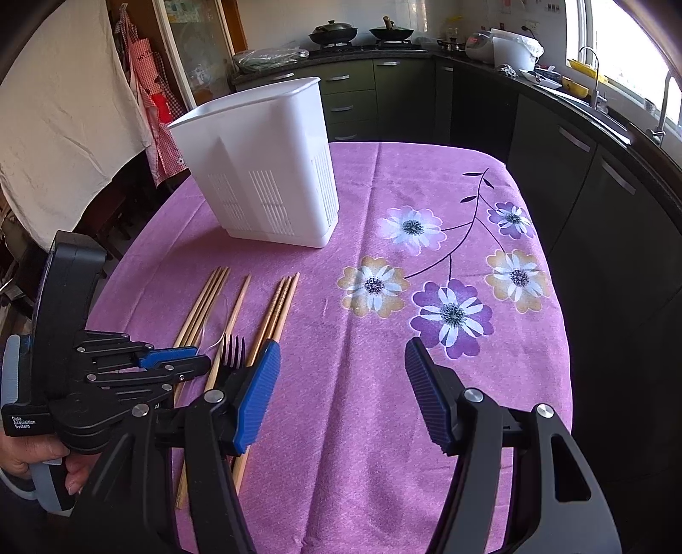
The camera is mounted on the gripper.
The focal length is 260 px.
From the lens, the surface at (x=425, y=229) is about 10 inches away.
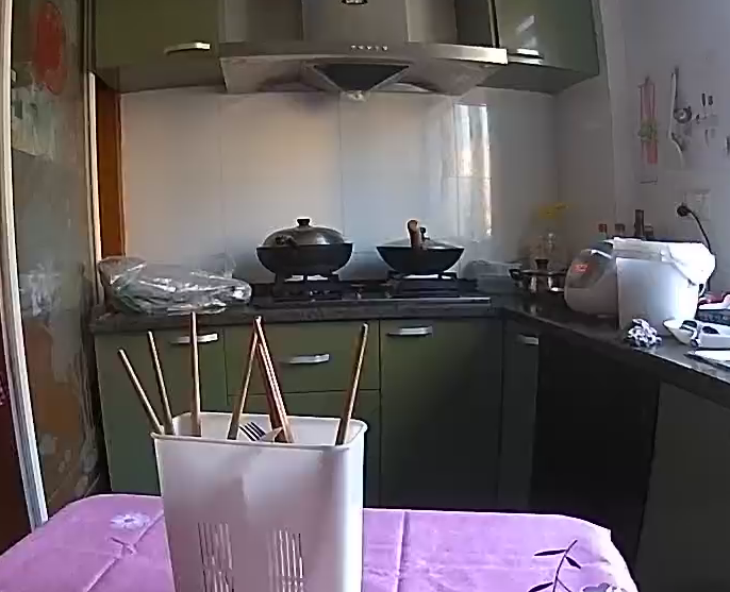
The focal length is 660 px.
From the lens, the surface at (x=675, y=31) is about 73 inches away.
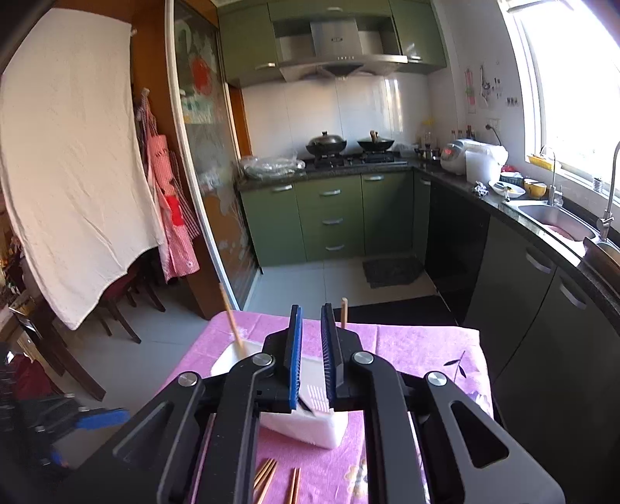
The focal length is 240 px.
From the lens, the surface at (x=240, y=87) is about 65 inches away.
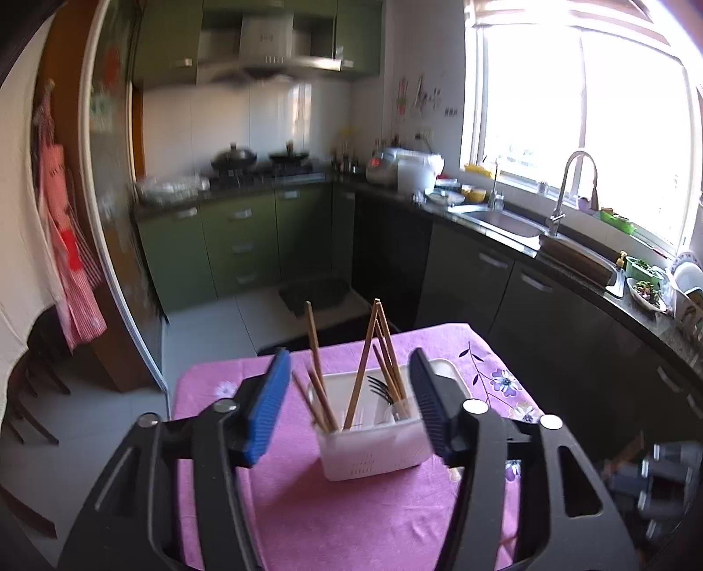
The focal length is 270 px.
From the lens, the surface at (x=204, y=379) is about 16 inches away.
